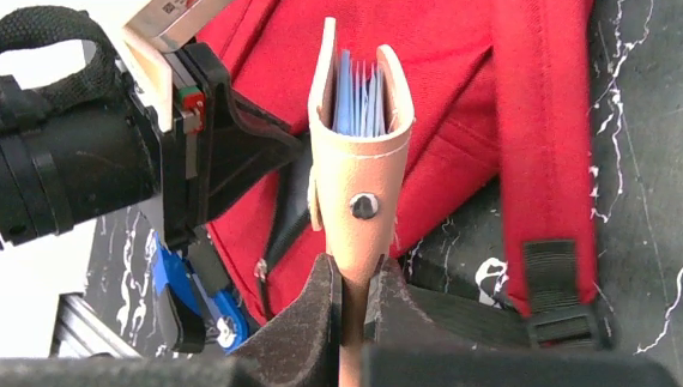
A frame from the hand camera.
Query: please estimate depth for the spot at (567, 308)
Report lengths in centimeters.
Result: Close to 25.0 centimeters.
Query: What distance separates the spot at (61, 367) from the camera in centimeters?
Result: Estimated at 3.5 centimeters.
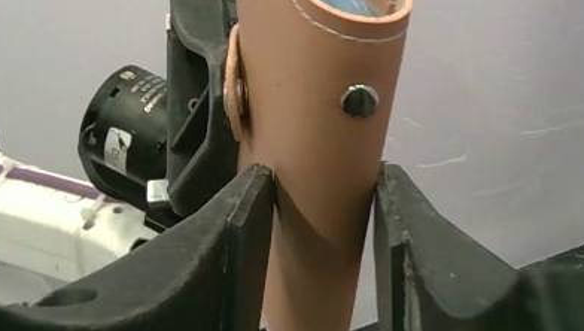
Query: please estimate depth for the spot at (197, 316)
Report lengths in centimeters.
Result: Close to 7.9 centimeters.
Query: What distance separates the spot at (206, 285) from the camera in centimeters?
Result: Estimated at 8.6 centimeters.
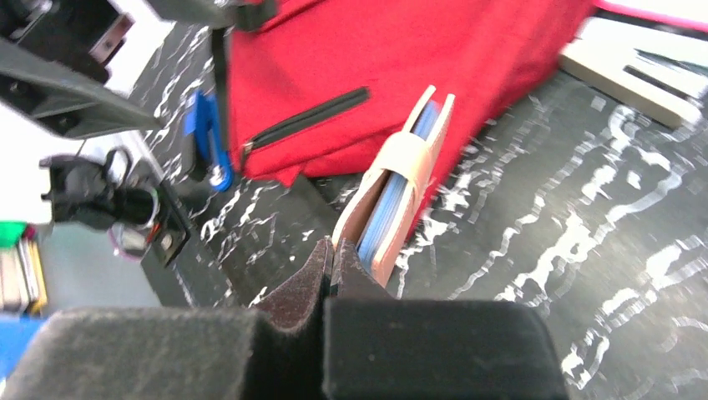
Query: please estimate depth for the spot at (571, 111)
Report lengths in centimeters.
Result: Close to 30.9 centimeters.
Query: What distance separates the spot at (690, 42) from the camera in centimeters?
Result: Estimated at 25.6 centimeters.
